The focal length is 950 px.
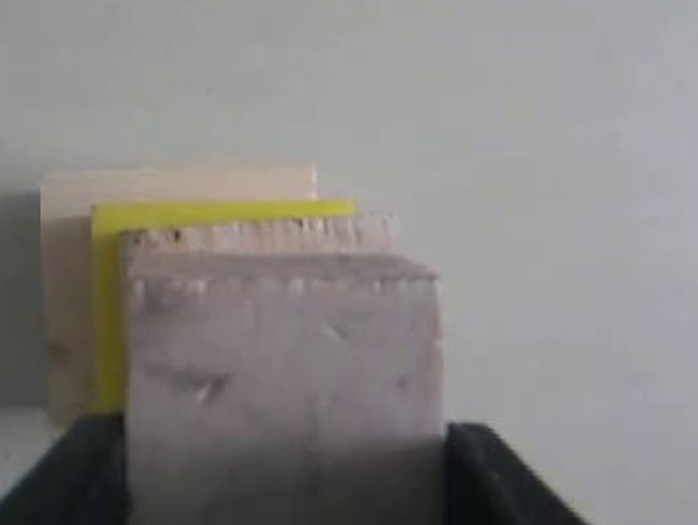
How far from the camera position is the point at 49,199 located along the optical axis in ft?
0.860

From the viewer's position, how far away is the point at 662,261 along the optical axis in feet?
1.308

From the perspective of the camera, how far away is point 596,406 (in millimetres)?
392

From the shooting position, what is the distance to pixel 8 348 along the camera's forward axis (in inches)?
13.15

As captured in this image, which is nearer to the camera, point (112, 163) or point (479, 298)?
point (112, 163)

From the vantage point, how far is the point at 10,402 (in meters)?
0.334

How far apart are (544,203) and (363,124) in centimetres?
8.1

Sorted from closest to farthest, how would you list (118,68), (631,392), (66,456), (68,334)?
1. (66,456)
2. (68,334)
3. (118,68)
4. (631,392)

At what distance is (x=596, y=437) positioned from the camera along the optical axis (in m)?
0.392

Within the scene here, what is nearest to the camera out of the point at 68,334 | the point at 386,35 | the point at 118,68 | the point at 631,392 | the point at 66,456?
the point at 66,456

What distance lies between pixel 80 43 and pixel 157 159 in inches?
1.97

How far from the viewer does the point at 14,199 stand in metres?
0.334

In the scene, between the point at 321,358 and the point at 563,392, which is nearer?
the point at 321,358

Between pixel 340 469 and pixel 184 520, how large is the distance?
0.021 metres

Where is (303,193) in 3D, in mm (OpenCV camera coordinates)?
(-13, -19, 267)

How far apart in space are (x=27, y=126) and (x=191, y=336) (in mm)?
253

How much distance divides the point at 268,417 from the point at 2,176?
255 mm

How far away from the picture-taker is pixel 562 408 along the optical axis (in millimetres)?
388

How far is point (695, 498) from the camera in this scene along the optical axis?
1.323 ft

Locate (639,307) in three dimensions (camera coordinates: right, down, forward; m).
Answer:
(0.117, 0.018, 0.396)

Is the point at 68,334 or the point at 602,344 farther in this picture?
the point at 602,344

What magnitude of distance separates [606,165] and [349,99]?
10.9 cm

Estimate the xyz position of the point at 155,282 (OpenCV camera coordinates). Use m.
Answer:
(-0.022, 0.002, 0.107)
